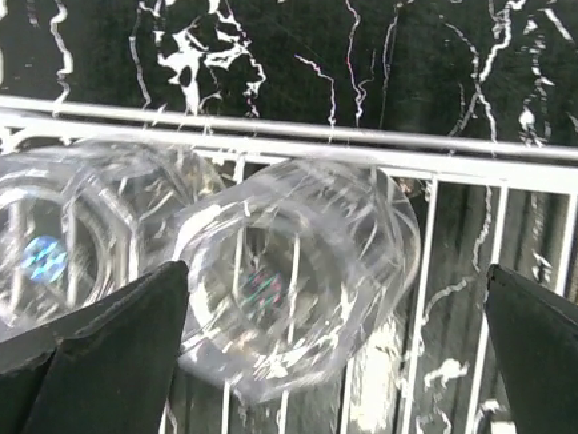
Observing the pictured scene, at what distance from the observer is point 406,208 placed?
0.249 m

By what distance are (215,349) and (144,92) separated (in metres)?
0.151

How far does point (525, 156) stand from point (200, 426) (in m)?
0.219

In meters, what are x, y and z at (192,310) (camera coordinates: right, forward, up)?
(-0.027, 0.152, -0.027)

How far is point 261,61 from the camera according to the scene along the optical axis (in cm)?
24.7

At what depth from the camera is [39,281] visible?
170mm

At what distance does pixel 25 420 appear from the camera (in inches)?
3.07

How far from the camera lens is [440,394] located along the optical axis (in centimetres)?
26.6

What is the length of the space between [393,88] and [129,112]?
5.03 inches

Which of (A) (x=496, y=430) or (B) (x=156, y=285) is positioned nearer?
(B) (x=156, y=285)

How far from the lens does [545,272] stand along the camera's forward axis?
24.7cm

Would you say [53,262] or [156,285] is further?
[53,262]

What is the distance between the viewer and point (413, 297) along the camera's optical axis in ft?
0.847

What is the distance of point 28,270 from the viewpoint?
169 mm

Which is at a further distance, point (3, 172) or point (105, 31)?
point (105, 31)

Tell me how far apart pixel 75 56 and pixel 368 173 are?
0.152 metres

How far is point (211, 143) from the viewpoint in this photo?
0.258 meters

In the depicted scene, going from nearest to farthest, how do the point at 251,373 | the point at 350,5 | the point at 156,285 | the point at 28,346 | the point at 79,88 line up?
1. the point at 28,346
2. the point at 156,285
3. the point at 251,373
4. the point at 350,5
5. the point at 79,88

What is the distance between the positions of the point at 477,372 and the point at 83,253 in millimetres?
198

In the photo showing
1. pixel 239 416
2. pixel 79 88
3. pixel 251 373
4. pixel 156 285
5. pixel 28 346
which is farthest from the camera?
pixel 239 416

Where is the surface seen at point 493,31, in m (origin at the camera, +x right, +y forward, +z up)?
(0.094, 0.230, 0.086)

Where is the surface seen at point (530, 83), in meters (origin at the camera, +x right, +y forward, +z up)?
(0.113, 0.232, 0.062)

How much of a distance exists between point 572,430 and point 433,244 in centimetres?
16.5
